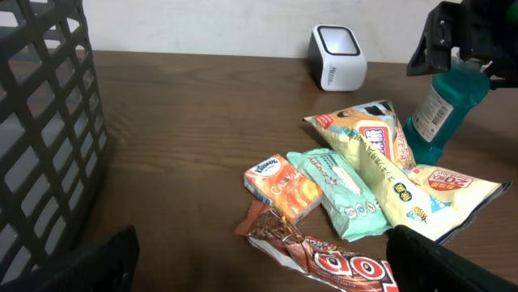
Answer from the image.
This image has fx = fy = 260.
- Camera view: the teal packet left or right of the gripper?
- right
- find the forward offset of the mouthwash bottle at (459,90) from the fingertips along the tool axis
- approx. 218 millimeters
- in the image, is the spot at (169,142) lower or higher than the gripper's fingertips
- higher
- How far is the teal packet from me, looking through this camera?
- approx. 268 millimeters
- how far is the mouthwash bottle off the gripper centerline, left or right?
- right: 221 millimeters
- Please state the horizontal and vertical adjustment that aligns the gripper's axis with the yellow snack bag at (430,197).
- right: 169 millimeters, then down: 86 millimeters
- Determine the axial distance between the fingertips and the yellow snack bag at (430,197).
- approx. 140 millimeters
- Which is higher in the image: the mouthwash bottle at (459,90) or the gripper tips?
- the mouthwash bottle at (459,90)
